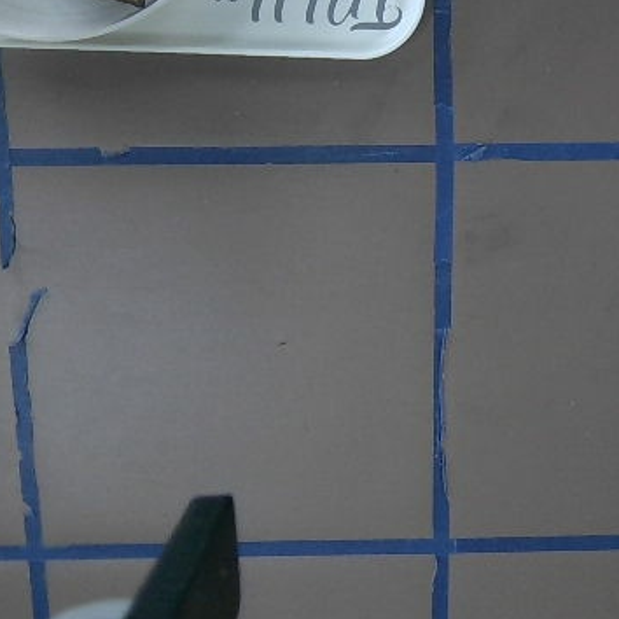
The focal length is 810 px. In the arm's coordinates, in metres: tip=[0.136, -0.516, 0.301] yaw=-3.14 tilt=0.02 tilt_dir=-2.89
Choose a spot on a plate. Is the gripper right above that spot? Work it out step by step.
Plate: pixel (13, 2)
Where the gripper would land: (428, 262)
Gap right in the image ≈ -0.218 m
Gap up in the image ≈ 0.148 m
Image right, in the arm's axes = (cos(yaw), sin(yaw)) = (cos(-3.14), sin(-3.14)) = (-1.000, -0.002)
Image up, in the arm's axes = (-sin(yaw), cos(yaw)) = (0.002, -1.000)
Move = gap right · image right + gap up · image up = -0.218 · (-1.000, -0.002) + 0.148 · (0.002, -1.000) = (0.218, -0.148) m
New position = tip + move = (0.136, -0.516) + (0.218, -0.148) = (0.354, -0.664) m
Length of the move = √(0.218² + (-0.148)²) = 0.263 m
Lined up (within 0.02 m)? 0.263 ≥ 0.02, so no
